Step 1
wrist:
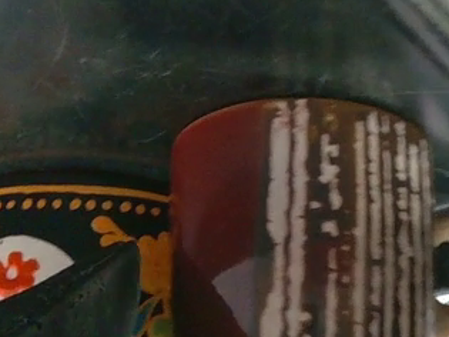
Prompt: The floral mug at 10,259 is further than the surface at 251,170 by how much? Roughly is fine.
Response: 4cm.

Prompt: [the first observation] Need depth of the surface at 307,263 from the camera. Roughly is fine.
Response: 12cm.

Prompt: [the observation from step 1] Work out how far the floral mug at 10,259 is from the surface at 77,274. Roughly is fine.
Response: 6cm.

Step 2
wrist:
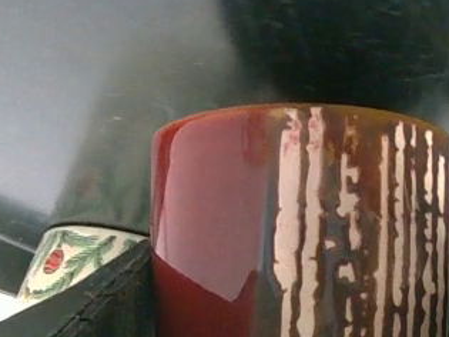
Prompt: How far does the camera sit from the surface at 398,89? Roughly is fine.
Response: 15cm.

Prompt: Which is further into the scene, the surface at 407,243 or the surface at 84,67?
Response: The surface at 84,67.

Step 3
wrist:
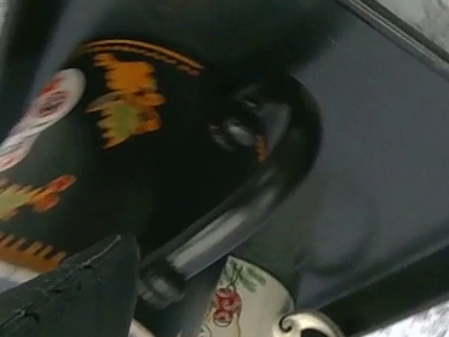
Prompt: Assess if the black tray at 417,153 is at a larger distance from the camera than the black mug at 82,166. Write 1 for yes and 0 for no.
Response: 1

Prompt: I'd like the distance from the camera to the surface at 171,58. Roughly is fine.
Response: 26cm.

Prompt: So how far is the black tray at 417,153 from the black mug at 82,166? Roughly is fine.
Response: 14cm.

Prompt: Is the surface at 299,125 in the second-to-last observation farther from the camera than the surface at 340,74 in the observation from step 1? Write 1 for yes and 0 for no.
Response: 0

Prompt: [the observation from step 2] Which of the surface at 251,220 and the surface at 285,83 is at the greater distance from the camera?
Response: The surface at 285,83.

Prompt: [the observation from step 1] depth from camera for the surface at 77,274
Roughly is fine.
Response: 12cm.

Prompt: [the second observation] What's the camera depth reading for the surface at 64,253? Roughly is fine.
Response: 29cm.

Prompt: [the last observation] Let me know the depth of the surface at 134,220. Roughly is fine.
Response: 21cm.

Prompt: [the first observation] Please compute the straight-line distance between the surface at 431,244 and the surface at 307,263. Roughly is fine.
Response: 3cm.

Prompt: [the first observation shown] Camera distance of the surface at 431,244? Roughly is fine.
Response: 13cm.

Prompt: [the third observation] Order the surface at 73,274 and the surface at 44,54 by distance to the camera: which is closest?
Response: The surface at 73,274.

